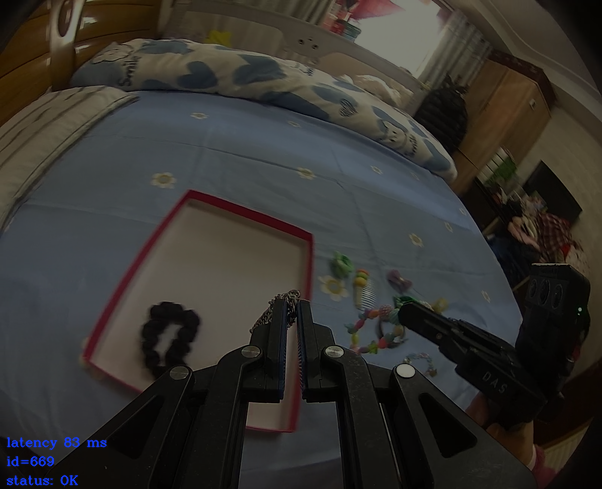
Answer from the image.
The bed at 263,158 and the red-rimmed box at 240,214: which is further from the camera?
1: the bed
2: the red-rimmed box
1
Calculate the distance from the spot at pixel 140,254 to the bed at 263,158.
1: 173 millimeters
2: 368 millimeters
2
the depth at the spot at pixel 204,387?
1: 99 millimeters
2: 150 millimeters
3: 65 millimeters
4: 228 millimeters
3
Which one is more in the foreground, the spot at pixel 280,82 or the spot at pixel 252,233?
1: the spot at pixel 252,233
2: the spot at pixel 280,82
1
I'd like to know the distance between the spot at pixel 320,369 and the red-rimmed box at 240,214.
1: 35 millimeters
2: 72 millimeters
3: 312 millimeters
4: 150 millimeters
3
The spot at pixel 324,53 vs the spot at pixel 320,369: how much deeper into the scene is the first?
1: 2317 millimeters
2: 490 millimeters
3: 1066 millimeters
3
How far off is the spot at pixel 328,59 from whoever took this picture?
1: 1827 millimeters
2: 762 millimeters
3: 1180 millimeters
3
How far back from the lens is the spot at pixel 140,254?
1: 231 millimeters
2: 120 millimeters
1
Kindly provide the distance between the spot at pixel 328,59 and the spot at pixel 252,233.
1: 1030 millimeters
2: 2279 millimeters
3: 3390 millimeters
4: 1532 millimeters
4
